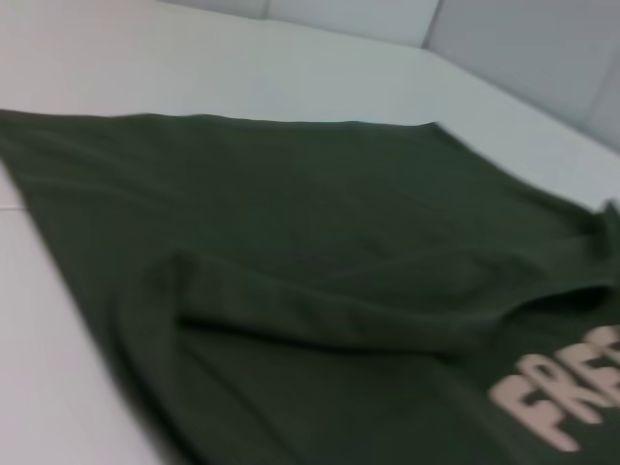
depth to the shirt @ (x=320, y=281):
0.365 metres
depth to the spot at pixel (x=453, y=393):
0.308 metres
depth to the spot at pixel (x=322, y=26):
1.045 metres
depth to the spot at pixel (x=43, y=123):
0.436 metres
